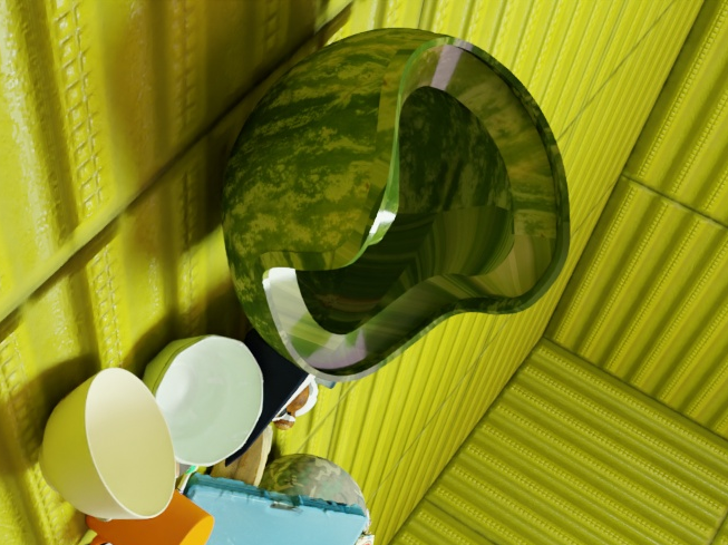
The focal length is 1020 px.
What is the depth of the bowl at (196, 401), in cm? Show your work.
Edge pixels: (202, 335), (202, 466)
True size ≈ 11.5 cm
Size in pixels = 466 − 335 = 131 px
Distance = focal length × true size ÷ size in pixels = 1020 × 11.5 ÷ 131 = 89.5 cm
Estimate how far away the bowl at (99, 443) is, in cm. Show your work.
Edge pixels: (106, 368), (106, 520)
True size ≈ 11.8 cm
Size in pixels = 520 − 368 = 152 px
Distance = focal length × true size ÷ size in pixels = 1020 × 11.8 ÷ 152 = 79.2 cm
